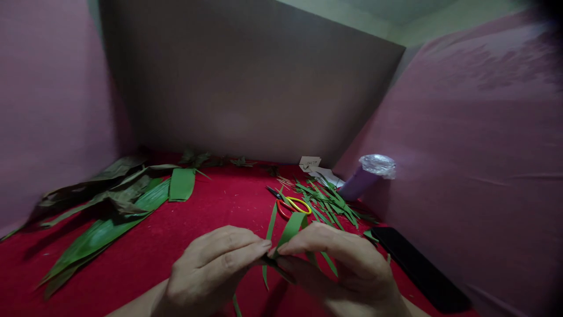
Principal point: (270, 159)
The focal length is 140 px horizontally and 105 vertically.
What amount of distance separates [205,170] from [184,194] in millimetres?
146

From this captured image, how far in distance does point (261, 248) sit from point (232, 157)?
1.643ft

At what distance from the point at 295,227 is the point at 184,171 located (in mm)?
421

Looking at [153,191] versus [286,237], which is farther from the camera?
[153,191]

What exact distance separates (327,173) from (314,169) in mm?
63

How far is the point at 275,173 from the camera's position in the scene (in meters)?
0.55

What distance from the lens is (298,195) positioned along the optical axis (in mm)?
453

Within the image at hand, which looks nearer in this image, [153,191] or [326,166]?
[153,191]

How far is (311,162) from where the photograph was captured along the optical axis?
2.242ft

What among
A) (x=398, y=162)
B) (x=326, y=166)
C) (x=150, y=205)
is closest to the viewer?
(x=150, y=205)

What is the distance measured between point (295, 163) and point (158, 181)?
53.2cm

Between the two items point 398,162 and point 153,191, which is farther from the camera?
point 398,162

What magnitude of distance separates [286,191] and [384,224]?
0.31m

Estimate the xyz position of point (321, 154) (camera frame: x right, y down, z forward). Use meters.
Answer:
(0.247, -0.030, 0.668)

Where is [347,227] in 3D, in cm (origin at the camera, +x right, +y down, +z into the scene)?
(20.5, 24.3, 36.7)

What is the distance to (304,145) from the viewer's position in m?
0.65

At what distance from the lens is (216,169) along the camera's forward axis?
0.51 metres

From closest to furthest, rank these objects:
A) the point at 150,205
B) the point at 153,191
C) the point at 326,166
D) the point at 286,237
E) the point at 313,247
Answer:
the point at 313,247, the point at 286,237, the point at 150,205, the point at 153,191, the point at 326,166

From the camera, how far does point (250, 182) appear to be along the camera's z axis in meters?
0.47

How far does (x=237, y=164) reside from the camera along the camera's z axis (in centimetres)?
56.2

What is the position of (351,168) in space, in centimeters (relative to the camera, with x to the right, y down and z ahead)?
(32.9, 4.9, 56.0)

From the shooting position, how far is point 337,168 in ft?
2.09

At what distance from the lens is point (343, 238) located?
0.365ft
